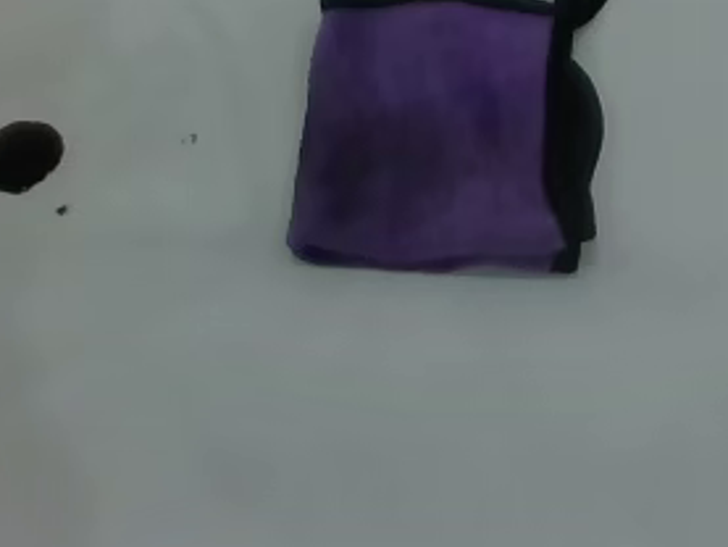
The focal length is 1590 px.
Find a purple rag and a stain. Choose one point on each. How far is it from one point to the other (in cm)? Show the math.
Purple rag: pixel (453, 122), depth ~ 58.7 cm
Stain: pixel (27, 148), depth ~ 61.2 cm
Gap in the image plane ~ 16.2 cm
Depth gap = 61.2 - 58.7 = 2.5 cm
Distance = sqrt(gap in the image plane**2 + depth gap**2) = sqrt(16.2**2 + 2.5**2) = 16.4 cm
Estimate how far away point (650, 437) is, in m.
0.527
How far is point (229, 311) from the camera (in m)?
0.566
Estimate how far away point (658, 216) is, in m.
0.572
